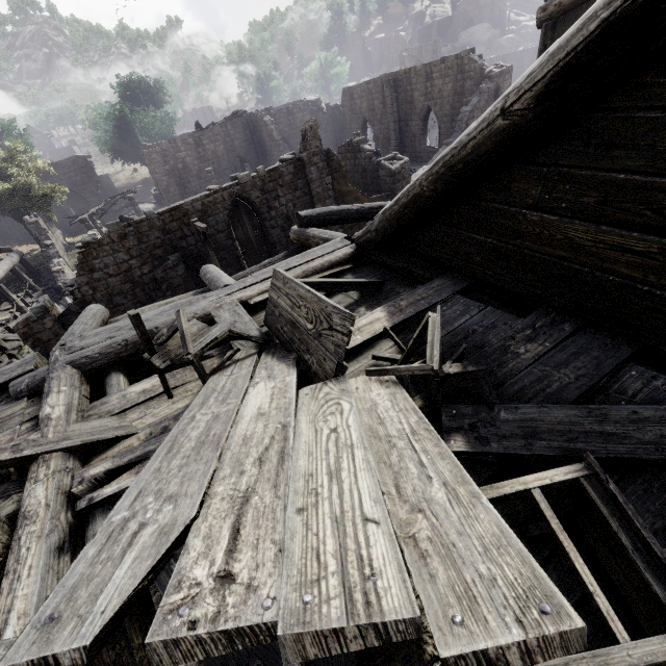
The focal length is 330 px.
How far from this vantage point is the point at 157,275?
49.1 feet

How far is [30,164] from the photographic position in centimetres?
2492

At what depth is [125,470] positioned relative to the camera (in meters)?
2.80

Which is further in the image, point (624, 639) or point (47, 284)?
point (47, 284)

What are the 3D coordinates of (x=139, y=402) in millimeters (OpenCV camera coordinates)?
(-2046, 733, 3529)

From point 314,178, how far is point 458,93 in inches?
612

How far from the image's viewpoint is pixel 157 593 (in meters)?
1.95

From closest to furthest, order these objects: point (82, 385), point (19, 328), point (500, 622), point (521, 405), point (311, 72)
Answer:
point (500, 622)
point (521, 405)
point (82, 385)
point (19, 328)
point (311, 72)

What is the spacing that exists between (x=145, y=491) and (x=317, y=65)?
313ft

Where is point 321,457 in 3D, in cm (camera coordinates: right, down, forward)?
(-6, 58, 155)

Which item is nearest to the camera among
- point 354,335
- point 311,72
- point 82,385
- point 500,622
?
point 500,622

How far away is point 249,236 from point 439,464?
17383 millimetres

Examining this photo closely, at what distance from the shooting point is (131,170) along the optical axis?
183 ft

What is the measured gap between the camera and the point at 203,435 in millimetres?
1845

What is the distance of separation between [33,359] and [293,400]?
13.4 ft

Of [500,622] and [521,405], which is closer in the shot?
[500,622]

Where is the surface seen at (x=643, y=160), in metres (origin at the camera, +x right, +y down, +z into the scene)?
(1.96, -1.09, 2.10)

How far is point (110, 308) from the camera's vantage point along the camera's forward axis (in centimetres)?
1466

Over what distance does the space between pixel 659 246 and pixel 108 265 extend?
16734 millimetres

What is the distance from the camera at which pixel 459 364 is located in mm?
2215

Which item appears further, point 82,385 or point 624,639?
point 82,385

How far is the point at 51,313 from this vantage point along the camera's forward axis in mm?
13438

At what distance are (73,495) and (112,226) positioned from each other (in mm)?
14098
